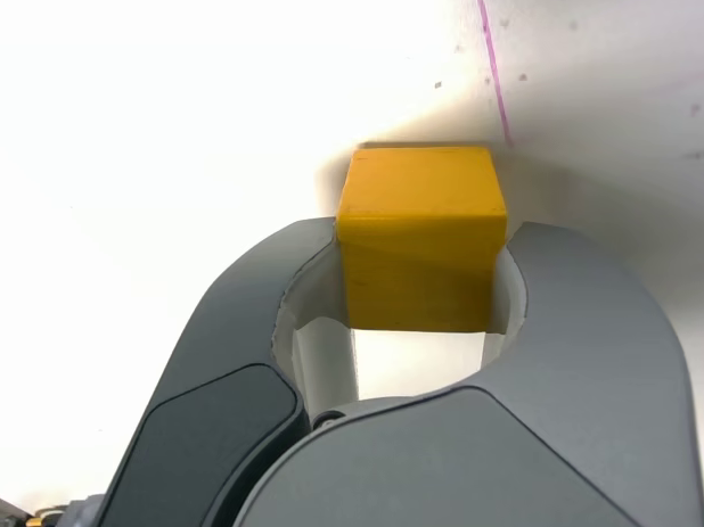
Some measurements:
Which has more distance from the camera: pixel (584, 136) or the yellow cube at (420, 237)? Answer: Pixel (584, 136).
Say whether pixel (613, 327) sits closer to the lens than pixel (111, 158) does. Reply YES or NO. Answer: YES.
Which one's further back, pixel (6, 116) or pixel (622, 318)? Answer: Pixel (6, 116).
Depth of pixel (178, 162) from the viewer? Answer: Approximately 15.8 centimetres.
Give me the direct distance from the yellow cube at (420, 237) to pixel (622, 318). Answer: Approximately 4.3 centimetres.
Let me know the depth of pixel (523, 213). Answer: Approximately 14.8 centimetres.
